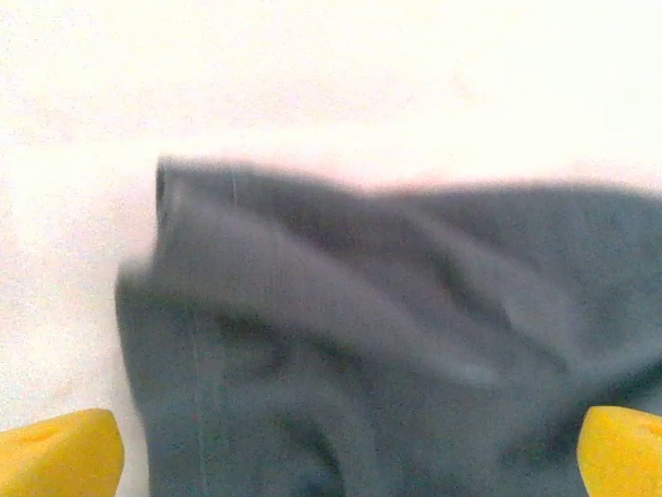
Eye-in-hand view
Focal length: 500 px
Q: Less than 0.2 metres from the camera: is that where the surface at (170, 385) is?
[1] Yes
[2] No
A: 1
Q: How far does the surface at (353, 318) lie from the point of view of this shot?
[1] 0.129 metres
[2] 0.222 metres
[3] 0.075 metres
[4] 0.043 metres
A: 1
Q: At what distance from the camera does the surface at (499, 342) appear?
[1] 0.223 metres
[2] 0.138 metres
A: 2
